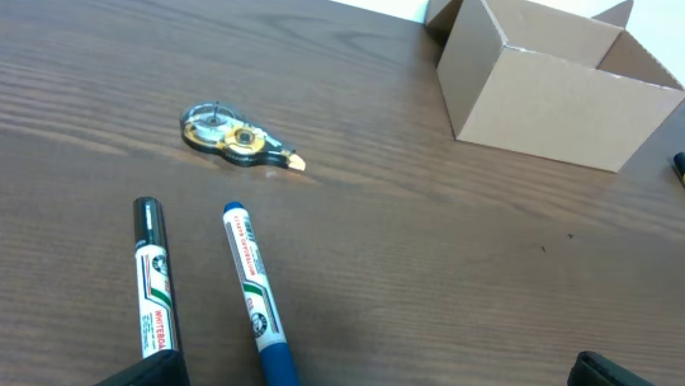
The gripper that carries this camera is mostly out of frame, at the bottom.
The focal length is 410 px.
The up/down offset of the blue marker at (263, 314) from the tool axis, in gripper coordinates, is 63 millimetres down.
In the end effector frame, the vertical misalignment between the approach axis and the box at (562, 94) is 19 millimetres up.
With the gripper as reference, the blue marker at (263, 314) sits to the left.
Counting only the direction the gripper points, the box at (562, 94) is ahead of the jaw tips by 308 millimetres.
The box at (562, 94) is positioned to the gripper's right.
